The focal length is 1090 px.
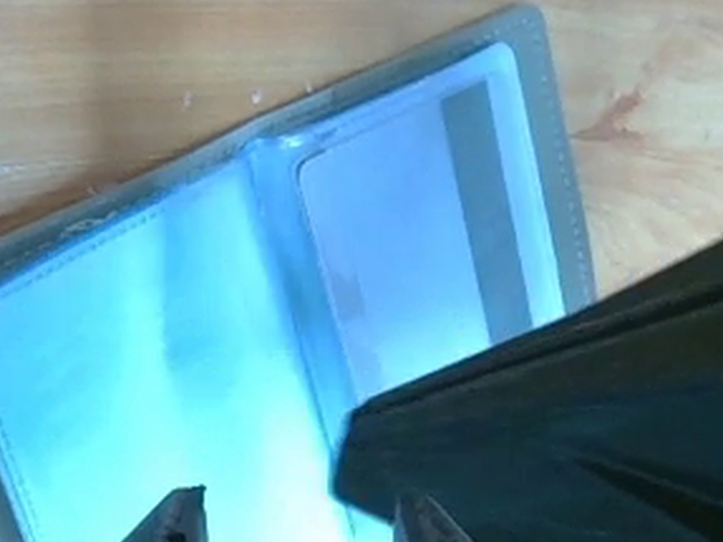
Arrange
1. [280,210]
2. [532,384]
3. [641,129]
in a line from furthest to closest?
1. [641,129]
2. [280,210]
3. [532,384]

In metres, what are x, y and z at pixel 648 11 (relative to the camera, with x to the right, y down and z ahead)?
(0.067, -0.060, 0.266)

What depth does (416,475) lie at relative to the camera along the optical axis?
0.522 ft

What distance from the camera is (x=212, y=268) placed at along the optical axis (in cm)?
19.6

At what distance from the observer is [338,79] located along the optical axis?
0.695 feet

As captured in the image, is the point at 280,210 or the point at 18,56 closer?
the point at 18,56

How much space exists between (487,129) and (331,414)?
6.5 centimetres

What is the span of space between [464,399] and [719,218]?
166 mm

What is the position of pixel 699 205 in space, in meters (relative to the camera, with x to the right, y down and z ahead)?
(0.088, -0.016, 0.291)

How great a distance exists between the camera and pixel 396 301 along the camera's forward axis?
0.709 ft

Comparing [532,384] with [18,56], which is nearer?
[532,384]

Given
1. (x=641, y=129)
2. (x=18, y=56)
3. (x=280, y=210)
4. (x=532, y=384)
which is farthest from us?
(x=641, y=129)

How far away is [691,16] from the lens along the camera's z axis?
0.28m

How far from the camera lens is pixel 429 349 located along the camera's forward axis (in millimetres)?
223

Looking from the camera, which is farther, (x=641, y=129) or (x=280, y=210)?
(x=641, y=129)

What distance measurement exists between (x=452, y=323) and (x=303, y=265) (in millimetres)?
37

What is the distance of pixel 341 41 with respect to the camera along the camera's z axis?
0.692 ft

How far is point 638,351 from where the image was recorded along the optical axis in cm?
14.2

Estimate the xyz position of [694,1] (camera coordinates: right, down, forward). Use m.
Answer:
(0.081, -0.065, 0.277)

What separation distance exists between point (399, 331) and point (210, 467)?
4.6cm

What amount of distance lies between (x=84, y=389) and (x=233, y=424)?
0.03 meters

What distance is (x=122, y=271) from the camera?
0.19 meters
